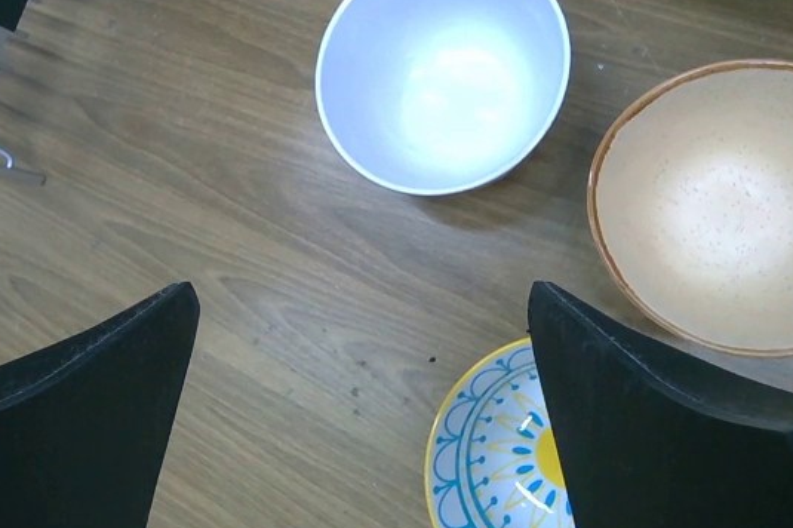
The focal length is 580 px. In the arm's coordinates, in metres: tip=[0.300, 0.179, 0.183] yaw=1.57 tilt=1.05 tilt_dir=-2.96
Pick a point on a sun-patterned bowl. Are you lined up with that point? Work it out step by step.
Sun-patterned bowl: at (495, 494)
Spot straight below the gripper: (474, 302)
Gap right in the picture ≈ 0.009 m
Gap up in the picture ≈ -0.092 m
Picture right, in the arm's axes = (cos(yaw), sin(yaw)) = (cos(1.57), sin(1.57)) = (0.001, 1.000)
Picture up, in the arm's axes = (-sin(yaw), cos(yaw)) = (-1.000, 0.001)
Move = gap right · picture right + gap up · picture up = 0.009 · (0.001, 1.000) + (-0.092) · (-1.000, 0.001) = (0.092, 0.009) m
New position = tip + move = (0.300, 0.179) + (0.092, 0.009) = (0.392, 0.188) m
Length of the move = √(0.092² + 0.009²) = 0.092 m
Lined up (within 0.02 m)? 0.092 ≥ 0.02, so no
